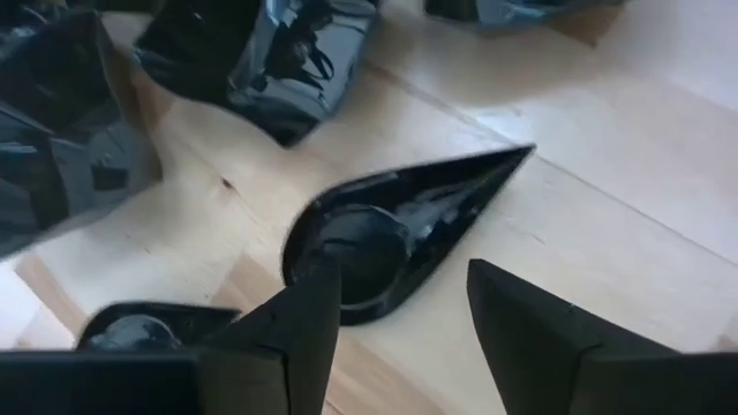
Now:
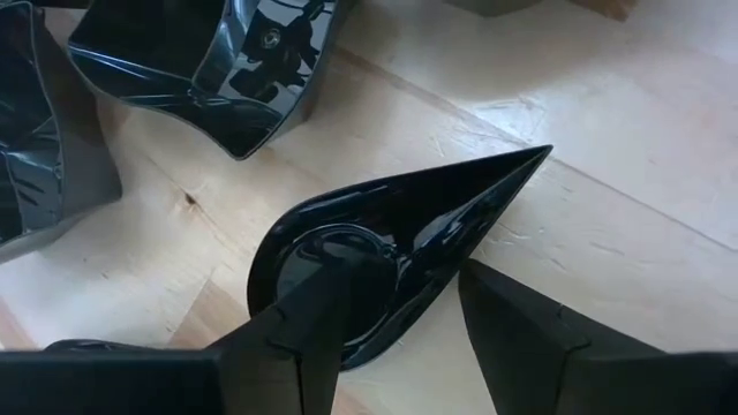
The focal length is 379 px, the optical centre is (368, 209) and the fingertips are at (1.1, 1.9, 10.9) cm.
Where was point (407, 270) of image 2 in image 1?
[415, 246]
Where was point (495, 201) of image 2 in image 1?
[490, 189]
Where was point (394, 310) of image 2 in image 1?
[403, 278]
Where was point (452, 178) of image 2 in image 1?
[455, 169]
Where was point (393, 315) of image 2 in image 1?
[401, 282]
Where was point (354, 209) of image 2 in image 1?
[375, 193]
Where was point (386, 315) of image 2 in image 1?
[395, 282]
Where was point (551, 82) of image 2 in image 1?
[536, 95]
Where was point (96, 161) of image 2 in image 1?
[144, 149]
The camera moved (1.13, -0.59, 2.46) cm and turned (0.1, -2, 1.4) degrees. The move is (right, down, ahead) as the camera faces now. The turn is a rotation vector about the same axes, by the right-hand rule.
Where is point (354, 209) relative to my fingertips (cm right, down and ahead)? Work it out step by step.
Match in image 1: (375, 193)
Lens distortion: small
Corrected for the turn = (375, 193) rotated by (-0.1, 2, -1.4) degrees = (388, 193)
Disparity in x = 388 - 354 = 34 px
Pixels from centre = 388 - 368 = 20 px
Depth = (focal length * move right - pixels from centre * move ahead) / disparity = (379 * 1.13 - 20 * 2.46) / 34 = (428.27 - 49.2) / 34 = 379.07 / 34 = 11.1 cm
Right of the camera = (x - centre x) * depth / focal length = (354 - 368) * 11.1 / 379 = -0.4 cm
Down from the camera = (y - centre y) * depth / focal length = (209 - 209) * 11.1 / 379 = 0.0 cm
Offset = (right, down, depth) - fingertips = (-0.4, 0.0, 11.1) - (1.1, 1.9, 10.9) = (-1.5, -1.9, 0.2) cm
Would closing now pinch that exact spot? maybe
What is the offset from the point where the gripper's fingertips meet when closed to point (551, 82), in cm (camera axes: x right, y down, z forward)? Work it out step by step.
Match in image 1: (536, 95)
Lens distortion: small
Corrected for the turn = (536, 95) rotated by (-0.1, 2, -1.4) degrees = (549, 90)
Disparity in y = 90 - 82 = 8 px, too small to triangulate
Estimated depth ≈ 11.3 cm
Right of the camera = (x - centre x) * depth / focal length = (551 - 368) * 11.3 / 379 = 5.5 cm
Down from the camera = (y - centre y) * depth / focal length = (82 - 209) * 11.3 / 379 = -3.8 cm
Offset = (right, down, depth) - fingertips = (5.5, -3.8, 11.3) - (1.1, 1.9, 10.9) = (4.4, -5.7, 0.4) cm
Would closing now pinch that exact spot? no
